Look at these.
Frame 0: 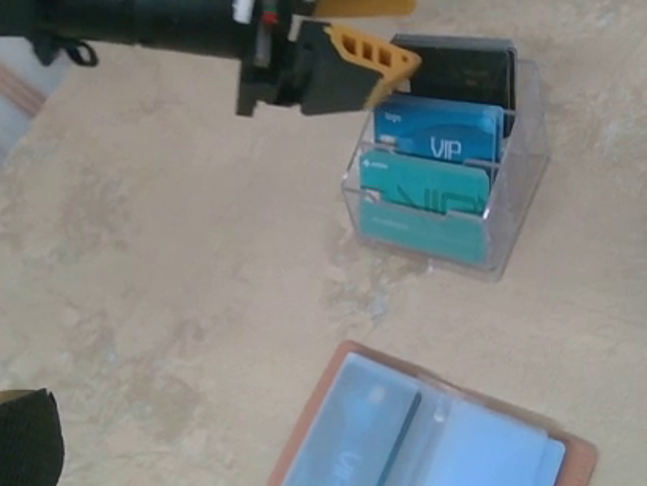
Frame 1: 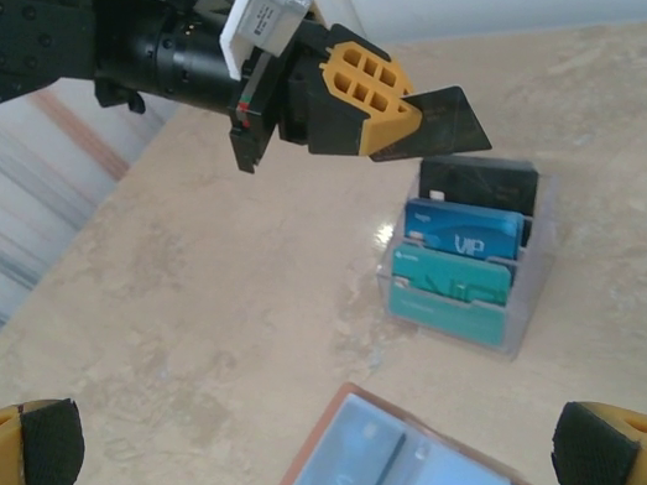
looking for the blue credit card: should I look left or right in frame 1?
right
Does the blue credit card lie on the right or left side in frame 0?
right
